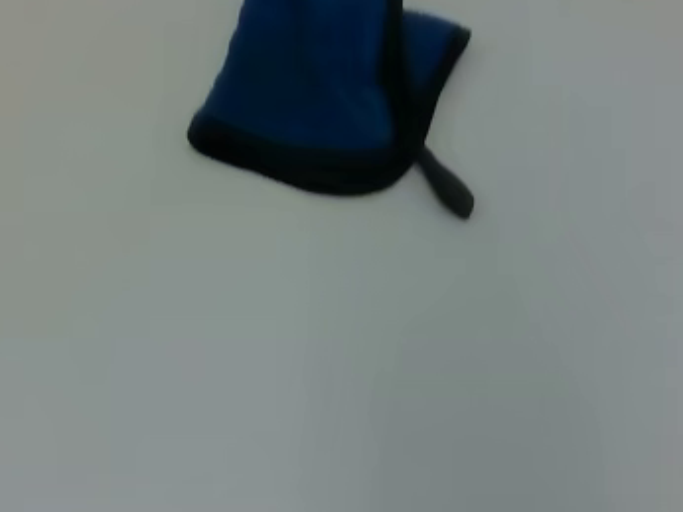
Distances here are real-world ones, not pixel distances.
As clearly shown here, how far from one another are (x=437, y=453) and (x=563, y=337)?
0.261 feet

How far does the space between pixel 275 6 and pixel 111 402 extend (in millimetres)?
218

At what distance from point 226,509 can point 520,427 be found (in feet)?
0.417

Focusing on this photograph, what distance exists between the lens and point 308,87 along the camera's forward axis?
574 millimetres

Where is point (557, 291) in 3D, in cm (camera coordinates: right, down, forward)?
(9.5, 1.6, 53.9)

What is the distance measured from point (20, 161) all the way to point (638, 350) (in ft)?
0.963

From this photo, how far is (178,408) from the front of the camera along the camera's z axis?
19.73 inches

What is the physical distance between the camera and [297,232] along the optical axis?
54.9 cm

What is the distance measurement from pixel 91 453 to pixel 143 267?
9.1 cm

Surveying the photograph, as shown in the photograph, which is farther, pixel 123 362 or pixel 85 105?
pixel 85 105

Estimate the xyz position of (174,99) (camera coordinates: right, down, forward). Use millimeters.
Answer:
(-81, -76, 584)

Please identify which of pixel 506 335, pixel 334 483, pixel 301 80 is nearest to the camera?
pixel 334 483

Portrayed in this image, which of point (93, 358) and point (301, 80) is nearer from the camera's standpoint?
point (93, 358)

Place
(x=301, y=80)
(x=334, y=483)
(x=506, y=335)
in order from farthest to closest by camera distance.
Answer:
1. (x=301, y=80)
2. (x=506, y=335)
3. (x=334, y=483)

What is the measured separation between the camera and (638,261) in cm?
54.9

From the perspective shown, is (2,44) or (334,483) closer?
(334,483)

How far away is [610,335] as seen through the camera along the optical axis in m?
0.529

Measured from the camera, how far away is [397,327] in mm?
526

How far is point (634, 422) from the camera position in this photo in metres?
0.508

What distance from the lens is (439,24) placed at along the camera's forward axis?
59.9 centimetres

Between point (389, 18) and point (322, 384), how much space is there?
0.192 meters

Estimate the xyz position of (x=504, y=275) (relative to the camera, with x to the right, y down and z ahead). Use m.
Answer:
(0.072, 0.009, 0.542)

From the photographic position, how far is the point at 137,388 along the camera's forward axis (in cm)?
50.5
